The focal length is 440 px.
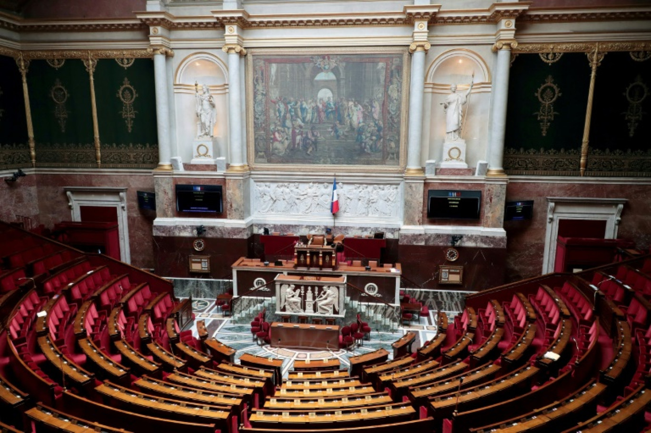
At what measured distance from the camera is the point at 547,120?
14.5 m

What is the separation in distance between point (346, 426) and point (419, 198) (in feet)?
32.3

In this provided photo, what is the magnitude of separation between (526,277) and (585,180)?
3.78 m

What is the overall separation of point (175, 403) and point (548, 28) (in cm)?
1491

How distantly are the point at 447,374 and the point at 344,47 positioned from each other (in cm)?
1122

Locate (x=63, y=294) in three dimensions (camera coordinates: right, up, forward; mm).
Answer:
(-6259, -1856, 10383)

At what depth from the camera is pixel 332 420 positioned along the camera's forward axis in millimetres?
5980

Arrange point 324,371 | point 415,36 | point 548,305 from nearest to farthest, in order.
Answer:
point 324,371
point 548,305
point 415,36

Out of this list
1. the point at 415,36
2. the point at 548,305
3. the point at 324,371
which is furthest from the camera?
the point at 415,36

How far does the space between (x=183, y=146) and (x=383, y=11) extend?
8.45m

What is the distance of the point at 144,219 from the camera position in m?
16.6

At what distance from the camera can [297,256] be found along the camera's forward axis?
1339cm

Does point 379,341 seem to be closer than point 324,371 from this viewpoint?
No

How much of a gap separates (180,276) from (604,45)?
52.9 ft

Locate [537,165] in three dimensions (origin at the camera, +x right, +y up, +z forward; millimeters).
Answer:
(7188, 1714, 14727)

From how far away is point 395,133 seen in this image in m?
15.2

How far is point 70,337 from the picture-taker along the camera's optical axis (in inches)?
351

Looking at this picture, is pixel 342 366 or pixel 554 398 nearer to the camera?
pixel 554 398

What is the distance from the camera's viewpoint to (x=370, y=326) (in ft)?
40.7

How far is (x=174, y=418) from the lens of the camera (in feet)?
19.9

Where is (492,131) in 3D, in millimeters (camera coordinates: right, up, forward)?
(5487, 2810, 14320)

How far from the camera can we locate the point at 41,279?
1117 cm

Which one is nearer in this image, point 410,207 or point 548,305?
point 548,305
